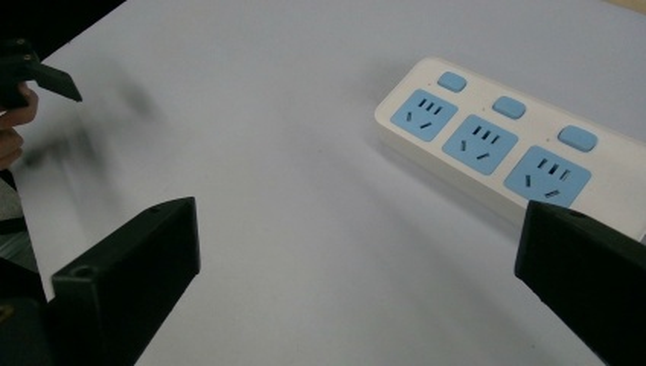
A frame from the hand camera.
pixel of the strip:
495,145
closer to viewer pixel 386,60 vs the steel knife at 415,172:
no steel knife visible
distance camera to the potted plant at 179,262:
not in the image
